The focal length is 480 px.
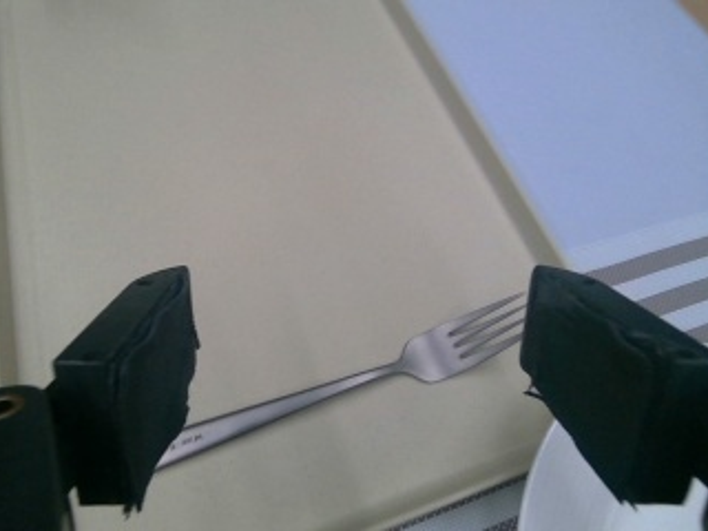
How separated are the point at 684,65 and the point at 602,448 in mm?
400

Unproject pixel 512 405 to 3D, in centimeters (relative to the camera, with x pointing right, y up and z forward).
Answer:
(7.1, -6.4, 22.4)

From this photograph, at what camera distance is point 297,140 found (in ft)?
0.900

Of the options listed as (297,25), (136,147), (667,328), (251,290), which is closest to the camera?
(667,328)

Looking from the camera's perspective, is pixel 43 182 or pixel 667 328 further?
pixel 43 182

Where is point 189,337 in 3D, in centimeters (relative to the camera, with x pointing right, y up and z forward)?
(-3.2, -1.4, 9.0)

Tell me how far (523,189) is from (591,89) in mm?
113

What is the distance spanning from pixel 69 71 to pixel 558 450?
318 mm

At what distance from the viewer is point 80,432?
2.52 inches

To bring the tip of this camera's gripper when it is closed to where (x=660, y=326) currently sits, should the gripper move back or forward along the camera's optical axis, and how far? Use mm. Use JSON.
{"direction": "back", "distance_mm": 38}

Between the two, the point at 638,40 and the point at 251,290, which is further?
the point at 638,40

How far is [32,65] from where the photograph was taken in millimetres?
268

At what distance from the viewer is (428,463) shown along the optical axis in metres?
0.206

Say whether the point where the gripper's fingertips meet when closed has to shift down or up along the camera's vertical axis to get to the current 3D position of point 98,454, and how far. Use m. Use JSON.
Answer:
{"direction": "down", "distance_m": 0.018}

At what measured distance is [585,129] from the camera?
1.061 ft

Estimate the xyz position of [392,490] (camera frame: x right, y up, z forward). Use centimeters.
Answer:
(1.5, -9.2, 19.7)

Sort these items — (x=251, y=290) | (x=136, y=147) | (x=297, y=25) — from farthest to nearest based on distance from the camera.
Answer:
(x=297, y=25), (x=136, y=147), (x=251, y=290)

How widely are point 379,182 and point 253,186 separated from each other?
0.070 metres

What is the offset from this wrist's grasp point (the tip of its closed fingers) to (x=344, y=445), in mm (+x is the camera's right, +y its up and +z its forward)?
(-4, -68, 90)

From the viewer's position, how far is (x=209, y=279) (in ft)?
0.740

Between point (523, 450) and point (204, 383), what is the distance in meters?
0.140

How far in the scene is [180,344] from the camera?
0.086 metres

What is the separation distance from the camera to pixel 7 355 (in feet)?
0.613

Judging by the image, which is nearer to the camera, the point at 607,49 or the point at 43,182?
the point at 43,182

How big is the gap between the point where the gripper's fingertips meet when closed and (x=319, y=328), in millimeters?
115

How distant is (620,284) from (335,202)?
160 millimetres

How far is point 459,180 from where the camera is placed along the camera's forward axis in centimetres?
28.1
